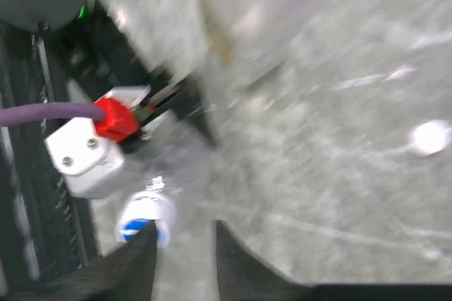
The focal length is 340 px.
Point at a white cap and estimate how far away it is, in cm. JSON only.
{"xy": [431, 137], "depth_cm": 39.9}
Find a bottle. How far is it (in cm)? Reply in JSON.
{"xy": [167, 193], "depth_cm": 21.6}
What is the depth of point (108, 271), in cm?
8.8
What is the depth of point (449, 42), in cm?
39.7
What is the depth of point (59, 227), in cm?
46.0
